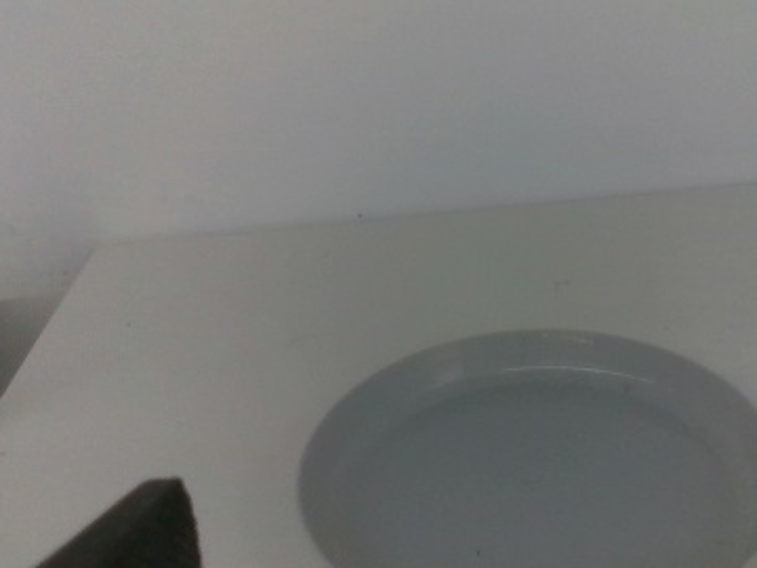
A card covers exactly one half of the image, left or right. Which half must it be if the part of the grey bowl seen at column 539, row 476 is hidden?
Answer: Right
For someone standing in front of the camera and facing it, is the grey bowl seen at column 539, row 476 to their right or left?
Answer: Left
